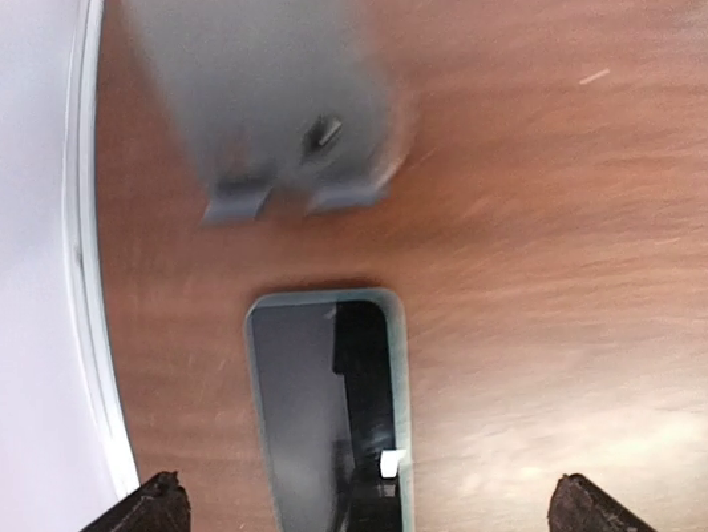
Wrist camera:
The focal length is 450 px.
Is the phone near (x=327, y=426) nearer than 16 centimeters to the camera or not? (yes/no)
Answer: No.
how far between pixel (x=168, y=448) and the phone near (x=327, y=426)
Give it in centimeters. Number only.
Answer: 9.9
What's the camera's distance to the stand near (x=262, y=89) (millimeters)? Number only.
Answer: 209
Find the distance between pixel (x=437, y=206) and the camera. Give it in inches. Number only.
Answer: 8.0
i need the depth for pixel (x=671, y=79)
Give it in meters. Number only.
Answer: 0.183
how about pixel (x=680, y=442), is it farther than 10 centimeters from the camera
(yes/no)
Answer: Yes.
